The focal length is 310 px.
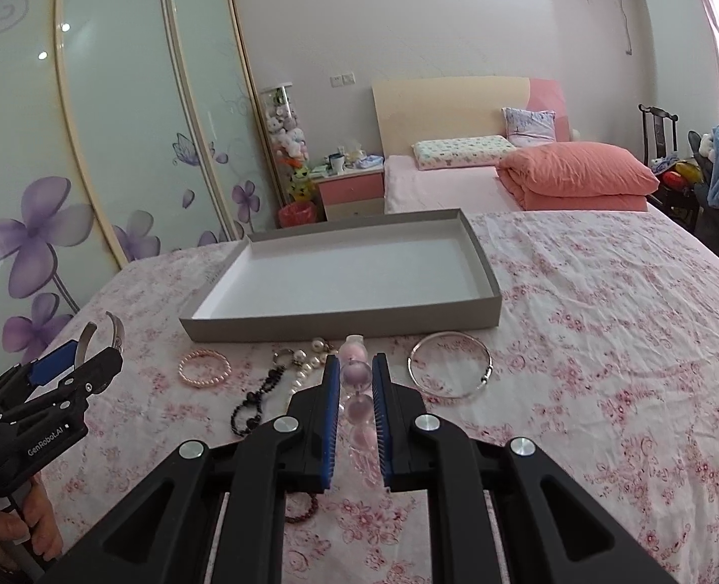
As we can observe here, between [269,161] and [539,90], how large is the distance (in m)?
2.17

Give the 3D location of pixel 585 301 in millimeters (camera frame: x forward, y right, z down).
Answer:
(257, 232, 11)

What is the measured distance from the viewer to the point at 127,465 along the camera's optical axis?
18.6cm

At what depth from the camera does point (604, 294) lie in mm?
257

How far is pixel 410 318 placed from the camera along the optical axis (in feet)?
0.85

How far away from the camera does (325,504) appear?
0.529ft

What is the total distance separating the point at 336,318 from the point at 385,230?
0.20 meters

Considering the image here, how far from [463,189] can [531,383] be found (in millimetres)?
1370

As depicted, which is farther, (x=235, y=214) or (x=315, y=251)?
(x=235, y=214)

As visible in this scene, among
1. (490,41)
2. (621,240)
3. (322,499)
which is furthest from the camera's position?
(490,41)

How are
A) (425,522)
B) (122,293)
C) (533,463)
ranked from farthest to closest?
1. (122,293)
2. (425,522)
3. (533,463)

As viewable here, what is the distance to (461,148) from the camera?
170.7 cm

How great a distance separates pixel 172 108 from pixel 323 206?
4.229ft

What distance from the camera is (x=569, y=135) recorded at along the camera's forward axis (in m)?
1.77

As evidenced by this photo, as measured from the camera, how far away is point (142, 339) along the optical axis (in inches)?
13.46

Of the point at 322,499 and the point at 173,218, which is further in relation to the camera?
the point at 173,218

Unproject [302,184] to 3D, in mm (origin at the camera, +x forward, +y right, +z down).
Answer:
(2142, -413, -778)

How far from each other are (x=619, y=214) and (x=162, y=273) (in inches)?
33.33

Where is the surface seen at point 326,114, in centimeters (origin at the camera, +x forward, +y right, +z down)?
(203.0, -24.0, -131.2)

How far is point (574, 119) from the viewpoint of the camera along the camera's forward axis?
5.758 ft

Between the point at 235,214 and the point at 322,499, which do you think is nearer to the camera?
the point at 322,499

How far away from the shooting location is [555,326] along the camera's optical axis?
0.24 metres

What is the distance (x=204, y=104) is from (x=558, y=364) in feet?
6.35
